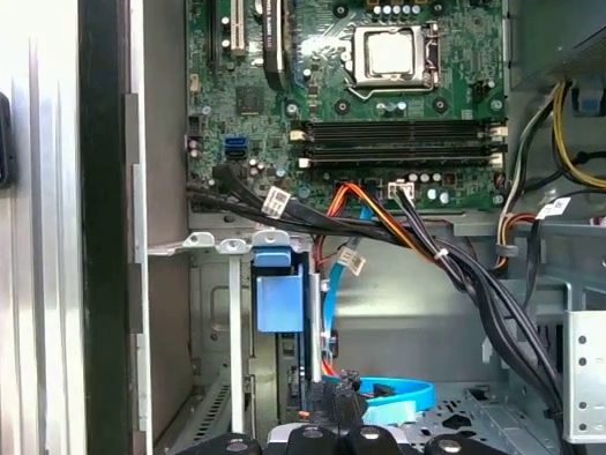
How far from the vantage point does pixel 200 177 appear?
1.159 feet

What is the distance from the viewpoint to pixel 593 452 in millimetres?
237

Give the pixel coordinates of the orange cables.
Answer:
[393,226]

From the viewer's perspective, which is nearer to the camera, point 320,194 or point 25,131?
point 320,194

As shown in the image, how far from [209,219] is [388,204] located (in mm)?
141

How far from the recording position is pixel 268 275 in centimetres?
21.9

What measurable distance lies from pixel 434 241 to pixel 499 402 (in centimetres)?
15.6

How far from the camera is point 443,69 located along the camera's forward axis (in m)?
0.349

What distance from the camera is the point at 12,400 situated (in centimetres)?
38.3

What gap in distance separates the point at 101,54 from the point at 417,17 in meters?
0.248

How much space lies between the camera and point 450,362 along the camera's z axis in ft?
1.218

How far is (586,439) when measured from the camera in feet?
0.681

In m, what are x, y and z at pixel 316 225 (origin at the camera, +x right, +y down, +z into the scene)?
(0.009, -0.001, 0.293)

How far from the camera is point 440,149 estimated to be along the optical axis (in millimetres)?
342

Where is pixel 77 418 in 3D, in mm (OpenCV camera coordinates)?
(-188, 160, 381)

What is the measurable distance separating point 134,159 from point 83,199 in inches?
1.09

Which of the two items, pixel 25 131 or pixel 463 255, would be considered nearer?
pixel 463 255

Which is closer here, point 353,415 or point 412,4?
point 353,415
